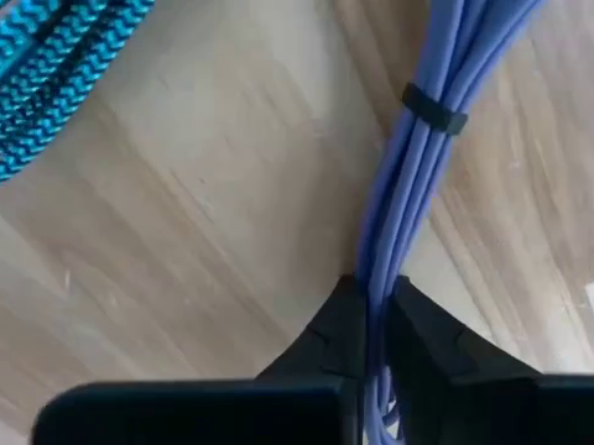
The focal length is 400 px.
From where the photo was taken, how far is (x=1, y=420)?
0.362ft

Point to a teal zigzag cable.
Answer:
[11,85]

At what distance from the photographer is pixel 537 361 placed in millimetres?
121

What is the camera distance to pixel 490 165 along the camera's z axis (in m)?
0.091

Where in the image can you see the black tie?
(434, 114)

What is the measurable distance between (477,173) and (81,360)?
4.22 inches

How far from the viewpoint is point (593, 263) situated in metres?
0.106

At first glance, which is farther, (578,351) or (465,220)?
(578,351)

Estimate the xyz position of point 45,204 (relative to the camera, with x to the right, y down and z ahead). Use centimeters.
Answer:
(-5.1, -0.4, 8.7)

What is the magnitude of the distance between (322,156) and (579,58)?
61 millimetres

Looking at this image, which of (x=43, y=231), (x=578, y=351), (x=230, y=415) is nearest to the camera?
(x=230, y=415)

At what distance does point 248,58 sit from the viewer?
78 millimetres

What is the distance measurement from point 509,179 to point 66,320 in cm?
11.1

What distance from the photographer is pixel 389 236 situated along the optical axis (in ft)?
0.282

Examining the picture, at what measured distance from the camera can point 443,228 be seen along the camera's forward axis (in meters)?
0.097

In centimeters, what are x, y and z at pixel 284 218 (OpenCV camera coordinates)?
(-0.3, -0.1, 9.2)

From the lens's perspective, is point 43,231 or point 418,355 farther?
point 43,231

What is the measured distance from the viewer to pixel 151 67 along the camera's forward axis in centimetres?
7.8

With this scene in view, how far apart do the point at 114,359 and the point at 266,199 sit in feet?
0.188
